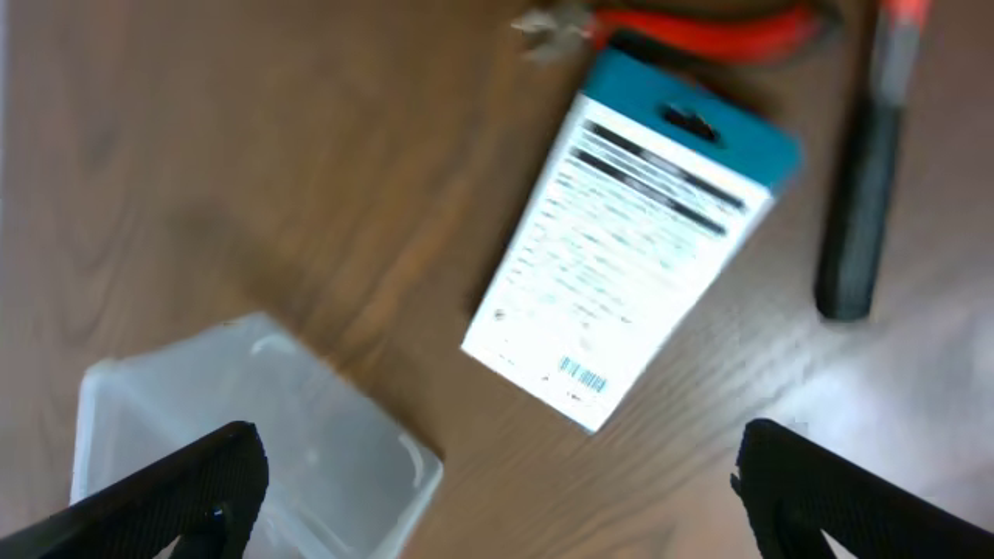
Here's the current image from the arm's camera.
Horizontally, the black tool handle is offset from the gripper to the right.
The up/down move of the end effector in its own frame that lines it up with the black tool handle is 0.02 m up.
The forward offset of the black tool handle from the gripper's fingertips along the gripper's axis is 0.10 m.
